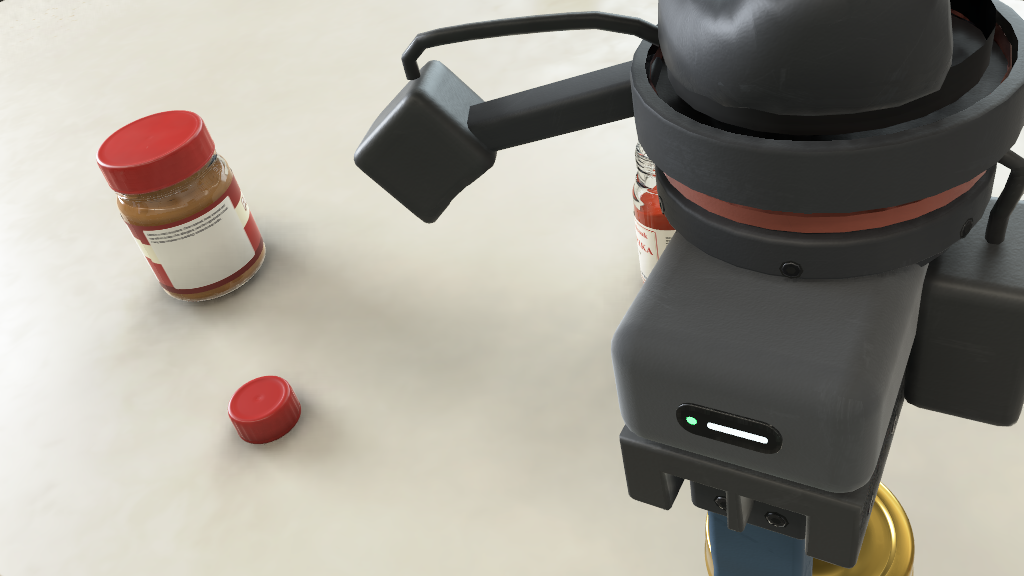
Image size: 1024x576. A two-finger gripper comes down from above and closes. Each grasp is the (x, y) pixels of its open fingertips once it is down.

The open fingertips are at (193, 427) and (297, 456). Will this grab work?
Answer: No

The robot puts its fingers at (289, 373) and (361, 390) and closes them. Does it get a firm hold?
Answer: No

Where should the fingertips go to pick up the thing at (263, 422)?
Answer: [[220, 440], [313, 390]]

